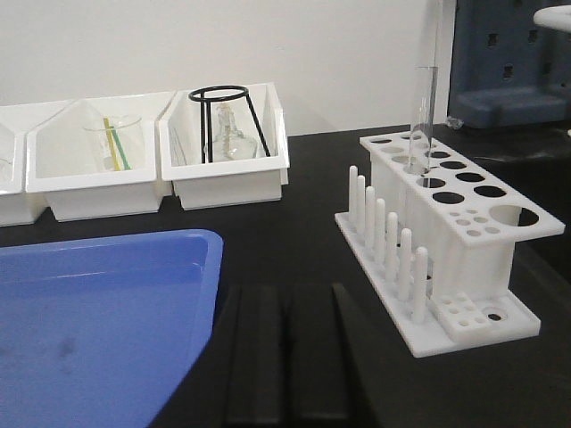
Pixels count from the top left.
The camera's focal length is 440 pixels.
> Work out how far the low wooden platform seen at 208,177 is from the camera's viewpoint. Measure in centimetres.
I don't see the low wooden platform anywhere in the frame.
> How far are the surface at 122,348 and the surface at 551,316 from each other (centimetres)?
Around 34.2cm.
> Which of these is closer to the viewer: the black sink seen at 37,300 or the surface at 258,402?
I can't find the black sink in this picture.
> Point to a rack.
446,240
